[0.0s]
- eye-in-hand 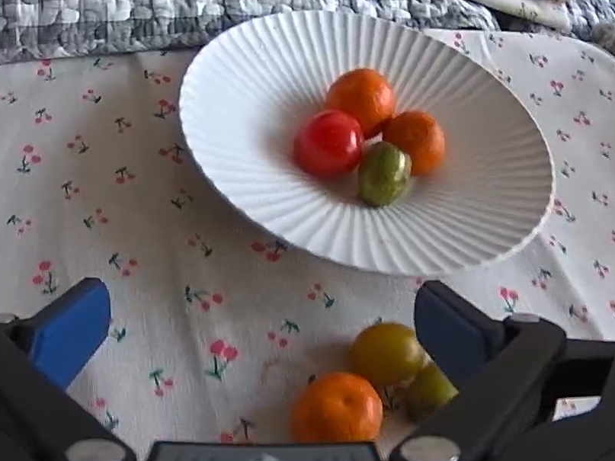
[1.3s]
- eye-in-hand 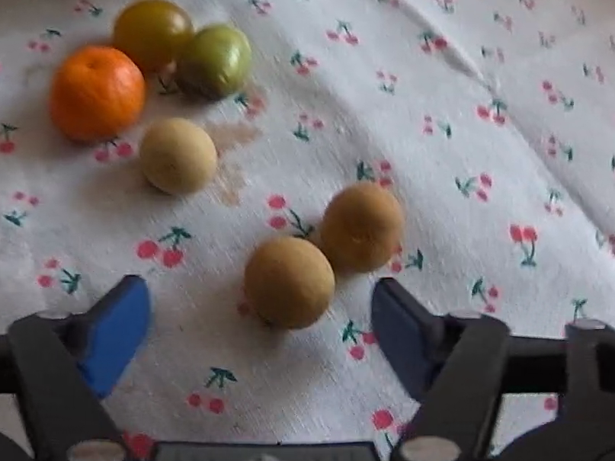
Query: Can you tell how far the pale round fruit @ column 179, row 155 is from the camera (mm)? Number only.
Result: 180
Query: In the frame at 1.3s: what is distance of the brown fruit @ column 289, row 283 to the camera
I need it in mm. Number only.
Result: 151
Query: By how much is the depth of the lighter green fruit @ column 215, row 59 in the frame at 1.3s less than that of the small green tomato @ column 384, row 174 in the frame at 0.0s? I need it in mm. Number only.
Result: 84
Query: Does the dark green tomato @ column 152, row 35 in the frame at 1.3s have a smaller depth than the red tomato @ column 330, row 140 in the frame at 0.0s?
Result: Yes
